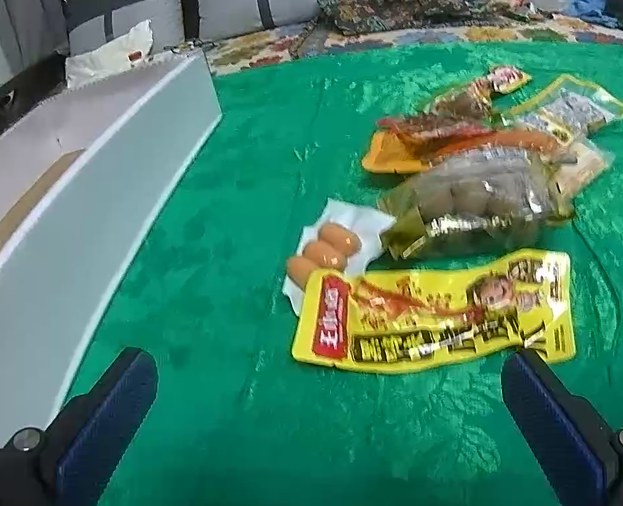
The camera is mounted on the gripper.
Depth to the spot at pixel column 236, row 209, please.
About 0.355 metres.

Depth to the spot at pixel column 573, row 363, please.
About 0.186 metres.

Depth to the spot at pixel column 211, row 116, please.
About 0.491 metres.

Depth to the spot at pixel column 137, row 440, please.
About 0.207 metres.

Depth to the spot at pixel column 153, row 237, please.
About 0.351 metres.

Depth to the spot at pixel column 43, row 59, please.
About 1.406 metres.

